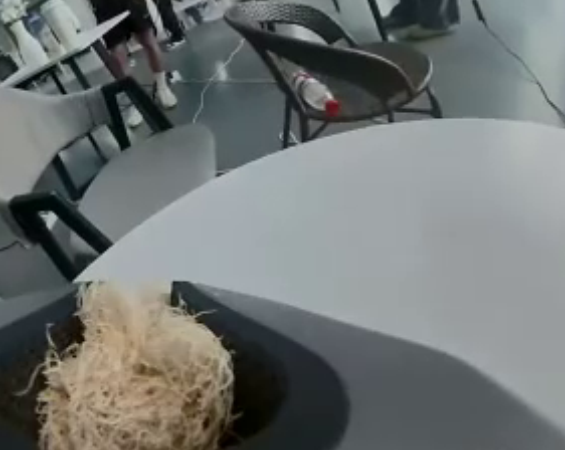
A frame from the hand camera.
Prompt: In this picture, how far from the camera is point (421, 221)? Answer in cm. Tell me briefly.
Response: It's 19.5 cm away.

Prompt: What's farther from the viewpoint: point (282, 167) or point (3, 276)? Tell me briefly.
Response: Point (3, 276), by depth.

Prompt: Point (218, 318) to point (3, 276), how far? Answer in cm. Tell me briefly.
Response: It comes to 175.4 cm.

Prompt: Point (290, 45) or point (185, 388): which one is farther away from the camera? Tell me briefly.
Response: Point (290, 45) is more distant.

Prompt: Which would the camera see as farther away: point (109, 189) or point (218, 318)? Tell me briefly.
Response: I'd go with point (109, 189).

